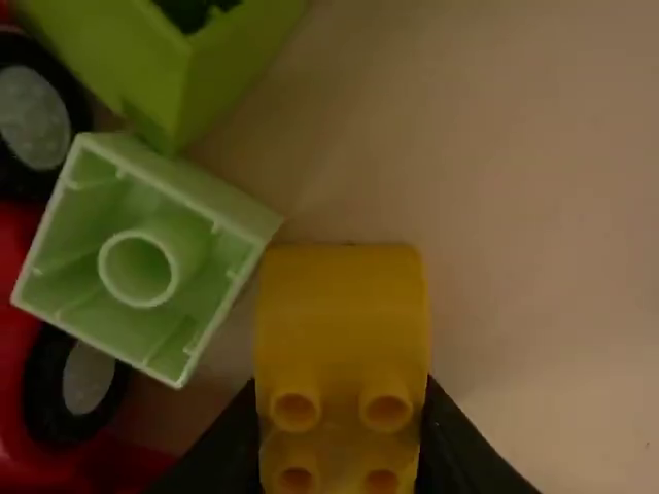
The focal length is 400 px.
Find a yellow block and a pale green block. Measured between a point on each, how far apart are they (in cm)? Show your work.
Yellow block: pixel (342, 320), depth ≈ 6.8 cm
Pale green block: pixel (140, 257), depth ≈ 6.9 cm
Difference across the image ≈ 3.6 cm
Depth difference = 6.9 - 6.8 = 0.1 cm
Distance = sqrt(difference across the image^2 + depth difference^2) = sqrt(3.6^2 + 0.1^2) = 3.6 cm
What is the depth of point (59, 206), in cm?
6.0
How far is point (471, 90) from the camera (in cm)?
7.6
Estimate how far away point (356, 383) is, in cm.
6.9
